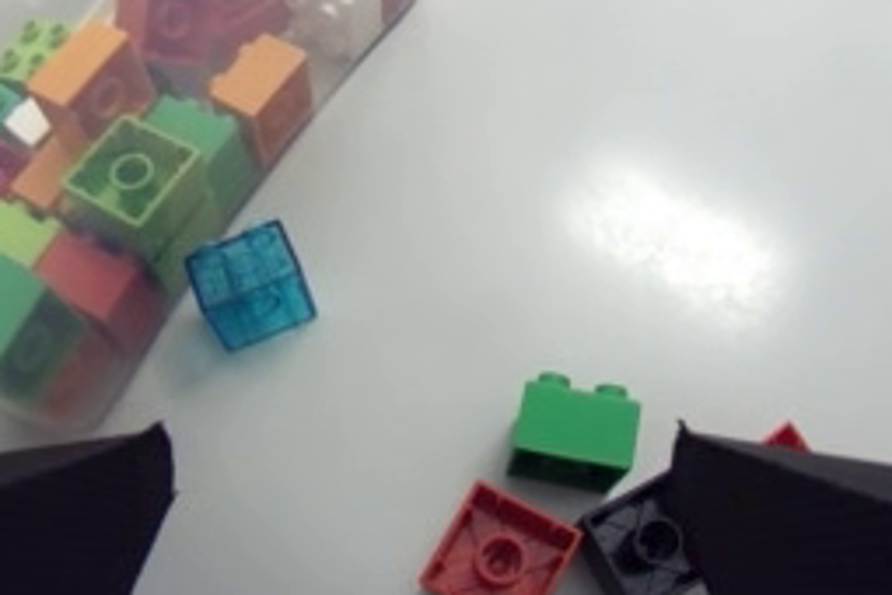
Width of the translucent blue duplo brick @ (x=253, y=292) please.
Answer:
3.0 centimetres
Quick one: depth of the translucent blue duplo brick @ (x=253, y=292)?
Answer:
22.9 centimetres
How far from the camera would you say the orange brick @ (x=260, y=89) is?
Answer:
24.3 centimetres
